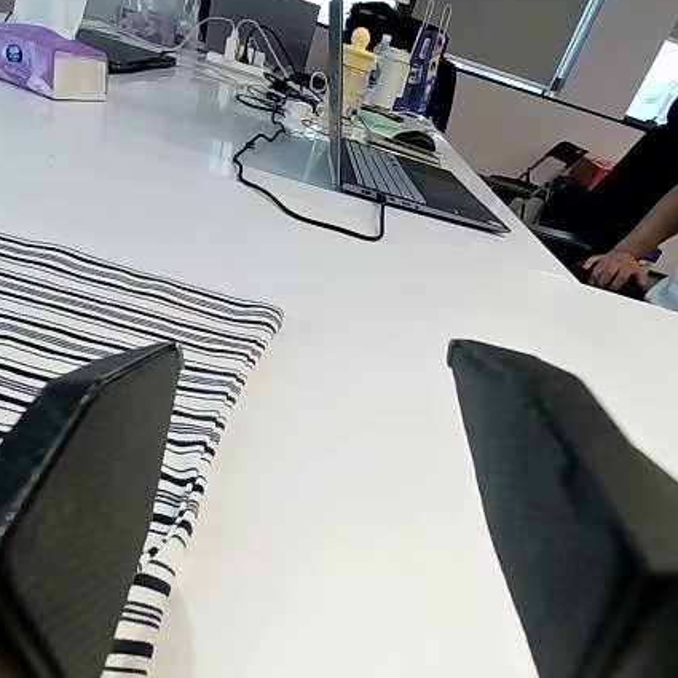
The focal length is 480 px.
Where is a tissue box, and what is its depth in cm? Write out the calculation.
Location: (31, 56)
Opposite edges: (33, 90), (54, 33)
Size in pixels = sqrt((54 - 33)^2 + (90 - 33)^2) = 61 px
True size: about 7.3 cm
Distance = focal length * true size / size in pixels = 480 * 7.3 / 61 = 57.4 cm
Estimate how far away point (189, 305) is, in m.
0.295
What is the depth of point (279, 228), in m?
0.446
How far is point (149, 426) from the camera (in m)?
0.087
